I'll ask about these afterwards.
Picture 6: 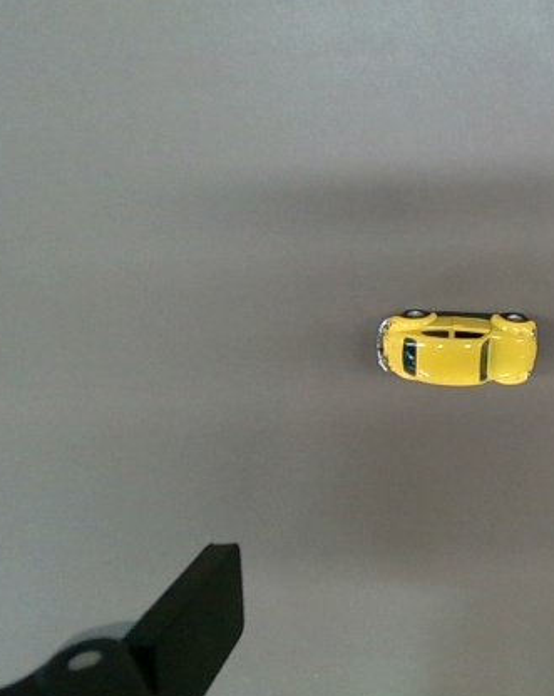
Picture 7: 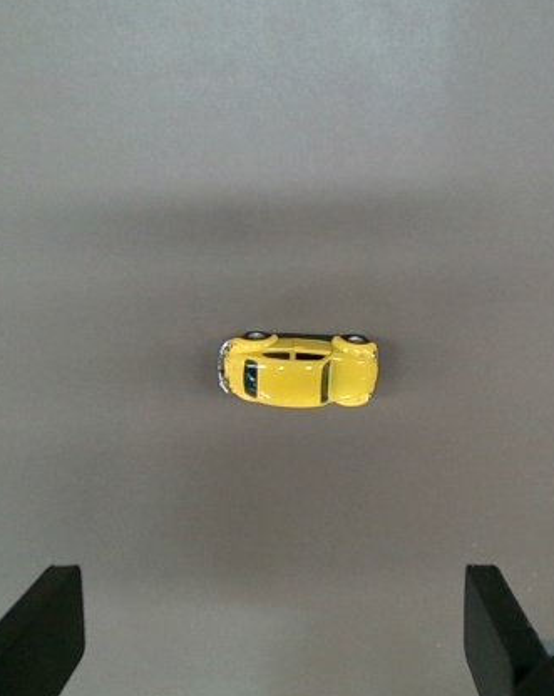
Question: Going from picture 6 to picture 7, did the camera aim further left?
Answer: no

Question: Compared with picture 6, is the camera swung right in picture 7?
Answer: yes

